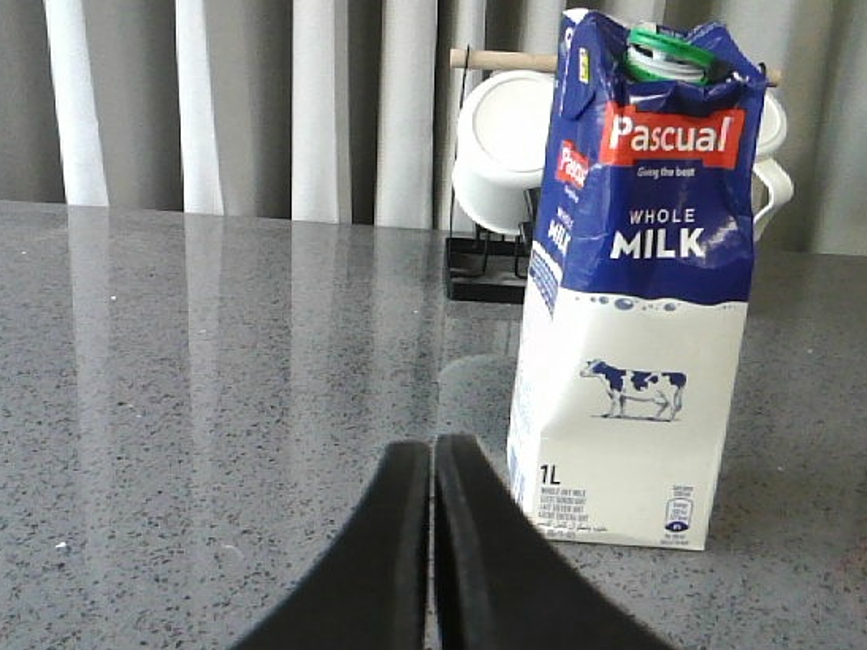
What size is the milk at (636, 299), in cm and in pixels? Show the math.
True size ≈ 19.3 cm
Edge pixels: (603, 542), (673, 32)
Apparent size = √((673 − 603)² + (542 − 32)²) = 515 px
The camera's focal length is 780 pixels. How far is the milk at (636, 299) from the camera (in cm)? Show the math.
Depth = focal length × true size / apparent size = 780 × 19.3 / 515 = 29.2 cm
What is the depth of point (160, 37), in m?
0.747
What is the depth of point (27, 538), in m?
0.296
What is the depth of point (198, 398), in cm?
40.8
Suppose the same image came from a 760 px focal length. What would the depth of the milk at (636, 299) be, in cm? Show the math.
Depth = focal length × true size / apparent size = 760 × 19.3 / 515 = 28.5 cm
